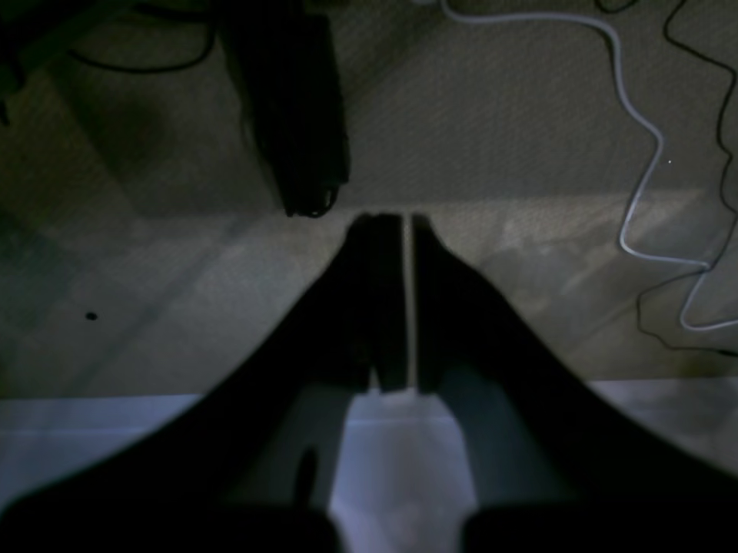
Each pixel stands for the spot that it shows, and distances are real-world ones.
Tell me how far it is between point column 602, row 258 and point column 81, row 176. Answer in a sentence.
It comes to 935 mm.

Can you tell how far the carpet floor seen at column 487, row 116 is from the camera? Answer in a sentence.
The depth is 595 mm.

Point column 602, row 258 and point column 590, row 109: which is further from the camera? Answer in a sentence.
Point column 602, row 258 is the farther one.

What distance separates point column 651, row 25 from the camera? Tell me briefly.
Roughly 494 mm from the viewpoint.

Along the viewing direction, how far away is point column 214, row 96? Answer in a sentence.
The depth is 604 mm.

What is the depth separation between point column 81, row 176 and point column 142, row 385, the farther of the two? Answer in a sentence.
Depth difference is 494 mm.

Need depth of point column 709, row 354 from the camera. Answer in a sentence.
I'd say 1060 mm.

